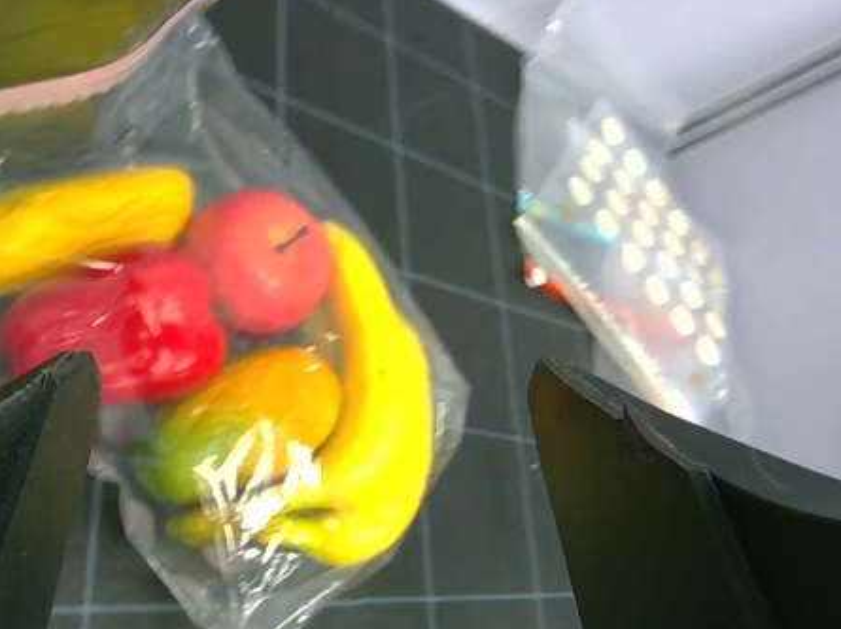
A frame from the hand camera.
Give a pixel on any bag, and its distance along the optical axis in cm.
(227, 624), 31.4cm
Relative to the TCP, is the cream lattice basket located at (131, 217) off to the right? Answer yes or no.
I can't spot any cream lattice basket.
